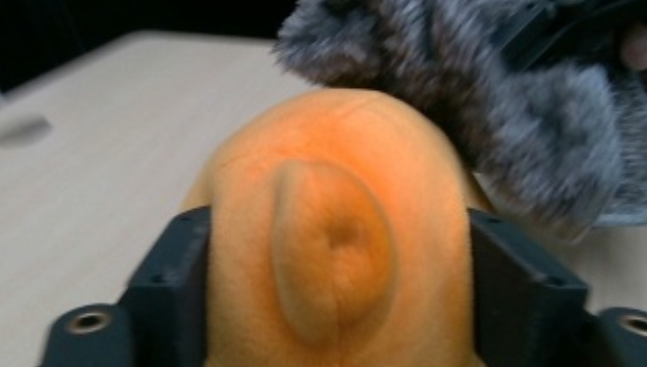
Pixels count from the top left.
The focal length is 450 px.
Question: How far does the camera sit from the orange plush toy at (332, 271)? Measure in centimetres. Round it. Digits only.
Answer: 8

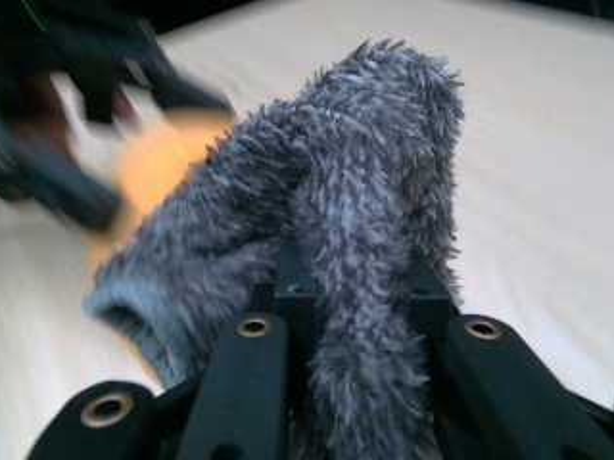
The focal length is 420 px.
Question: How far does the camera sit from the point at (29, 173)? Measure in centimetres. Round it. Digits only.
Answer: 14

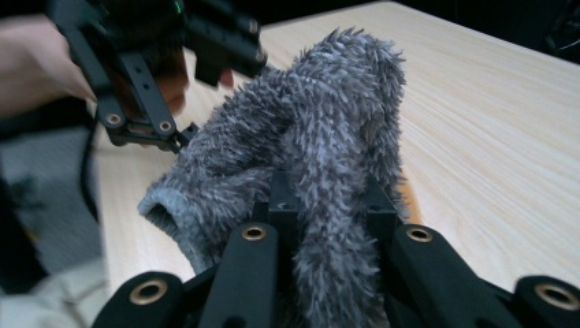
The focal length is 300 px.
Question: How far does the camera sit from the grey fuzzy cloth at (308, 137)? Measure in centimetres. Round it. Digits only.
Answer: 8

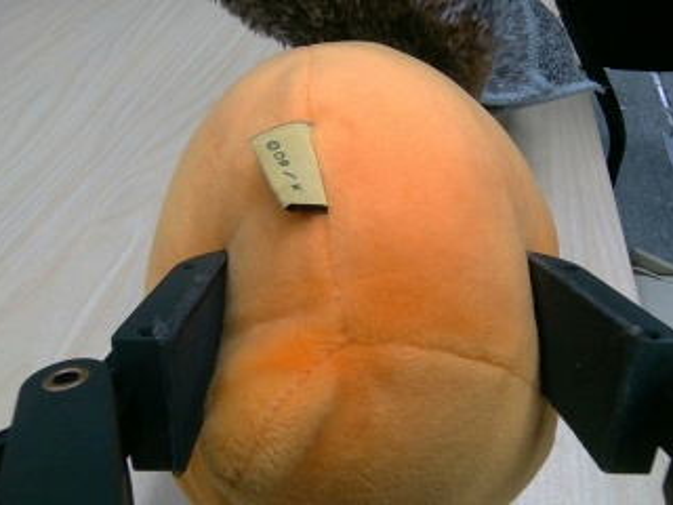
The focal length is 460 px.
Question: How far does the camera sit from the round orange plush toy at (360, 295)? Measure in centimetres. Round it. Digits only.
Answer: 7

